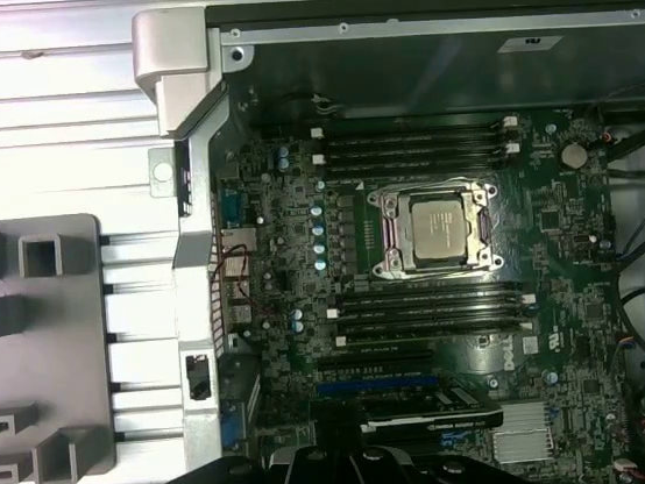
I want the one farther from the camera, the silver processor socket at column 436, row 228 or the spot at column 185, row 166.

silver processor socket at column 436, row 228

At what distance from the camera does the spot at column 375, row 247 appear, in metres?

0.360

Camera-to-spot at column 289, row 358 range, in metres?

0.353

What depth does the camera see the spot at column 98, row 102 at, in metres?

0.373

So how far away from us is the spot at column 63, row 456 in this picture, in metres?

0.335

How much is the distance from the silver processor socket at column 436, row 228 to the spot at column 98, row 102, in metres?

0.291

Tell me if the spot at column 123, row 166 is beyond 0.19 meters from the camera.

Yes

